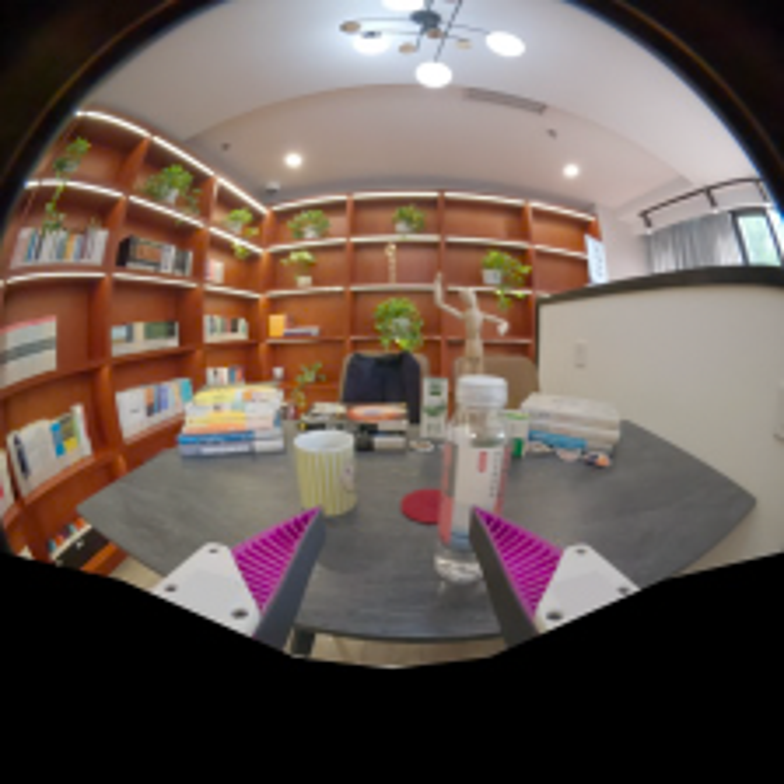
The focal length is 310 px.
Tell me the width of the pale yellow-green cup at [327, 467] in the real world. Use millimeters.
71
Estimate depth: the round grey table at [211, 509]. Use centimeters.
34.8
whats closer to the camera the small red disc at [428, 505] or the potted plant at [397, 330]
small red disc
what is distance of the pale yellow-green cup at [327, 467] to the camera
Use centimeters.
35.2
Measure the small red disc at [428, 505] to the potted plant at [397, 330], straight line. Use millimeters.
2186
